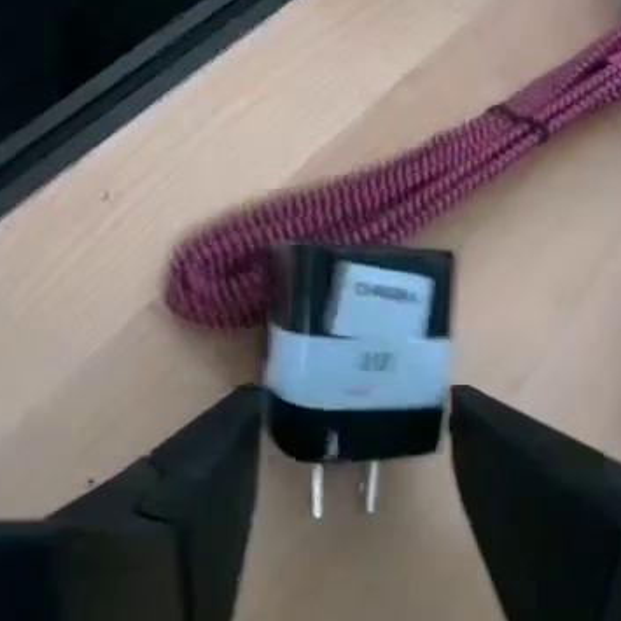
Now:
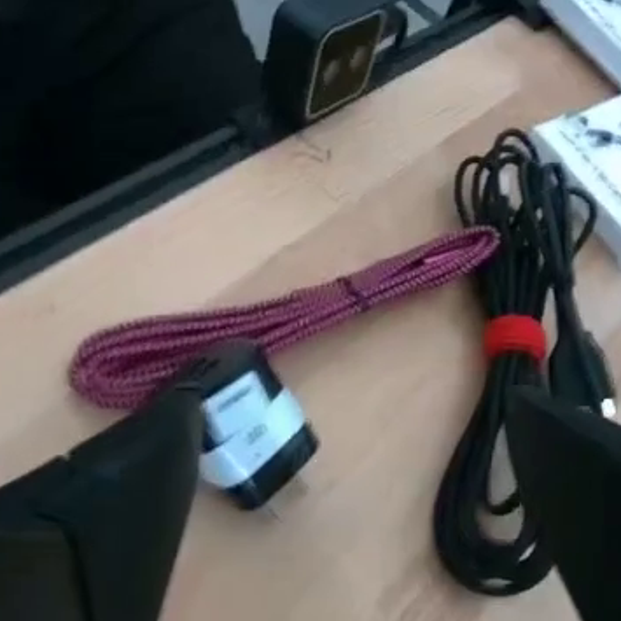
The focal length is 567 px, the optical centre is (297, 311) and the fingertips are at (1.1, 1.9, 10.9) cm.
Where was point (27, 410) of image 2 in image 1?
[100, 330]
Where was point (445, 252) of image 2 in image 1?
out of view
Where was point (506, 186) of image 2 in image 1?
out of view
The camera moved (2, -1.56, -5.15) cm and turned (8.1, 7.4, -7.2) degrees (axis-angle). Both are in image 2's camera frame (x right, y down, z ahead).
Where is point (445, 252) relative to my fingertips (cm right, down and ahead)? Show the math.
In image 1: out of view, so can't triangulate
Depth ≈ 22.6 cm
Right of the camera = (x - centre x) × depth / focal length = (445 - 297) × 22.6 / 567 = 5.9 cm
Down from the camera = (y - centre y) × depth / focal length = (252 - 311) × 22.6 / 567 = -2.4 cm
From the fingertips = (right, down, depth) - fingertips = (5.9, -2.4, 22.6) - (1.1, 1.9, 10.9) = (4.8, -4.3, 11.7) cm
Between the fingers? no
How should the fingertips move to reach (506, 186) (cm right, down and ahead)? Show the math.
In image 1: out of view, so can't triangulate
Depth ≈ 25.0 cm
Right of the camera = (x - centre x) × depth / focal length = (506 - 297) × 25.0 / 567 = 9.2 cm
Down from the camera = (y - centre y) × depth / focal length = (186 - 311) × 25.0 / 567 = -5.5 cm
From the fingertips = (right, down, depth) - fingertips = (9.2, -5.5, 25.0) - (1.1, 1.9, 10.9) = (8.1, -7.4, 14.1) cm
Between the fingers? no
